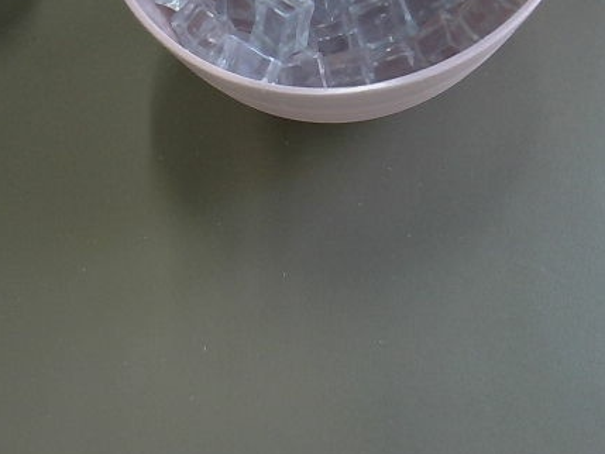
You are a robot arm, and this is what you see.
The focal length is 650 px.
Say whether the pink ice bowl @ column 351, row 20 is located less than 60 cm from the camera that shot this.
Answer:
Yes
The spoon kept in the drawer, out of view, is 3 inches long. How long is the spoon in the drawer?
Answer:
3 inches
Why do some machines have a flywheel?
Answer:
A flywheel stores rotational energy and helps keep the machine's speed steady.
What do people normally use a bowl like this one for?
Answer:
Holding food or small items
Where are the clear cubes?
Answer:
The clear cubes are in the pale pink bowl.
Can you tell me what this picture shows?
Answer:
A pale pink bowl filled with clear, ice-like cubes sits at the top of a plain grey-green surface.
